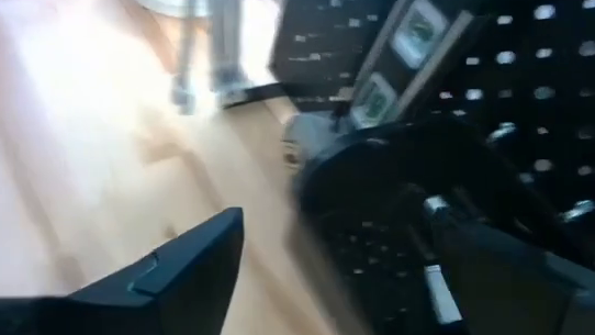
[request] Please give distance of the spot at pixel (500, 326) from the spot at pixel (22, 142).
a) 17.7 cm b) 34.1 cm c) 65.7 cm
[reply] b) 34.1 cm
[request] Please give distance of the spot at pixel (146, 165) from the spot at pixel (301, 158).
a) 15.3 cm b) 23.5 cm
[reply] a) 15.3 cm
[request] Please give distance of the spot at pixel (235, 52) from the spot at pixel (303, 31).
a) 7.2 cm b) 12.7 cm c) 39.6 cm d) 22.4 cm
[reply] a) 7.2 cm
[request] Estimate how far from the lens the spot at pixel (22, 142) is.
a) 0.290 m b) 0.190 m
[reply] a) 0.290 m
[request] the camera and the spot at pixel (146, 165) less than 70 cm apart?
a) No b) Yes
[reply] b) Yes
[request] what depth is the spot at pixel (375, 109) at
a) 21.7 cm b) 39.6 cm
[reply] a) 21.7 cm
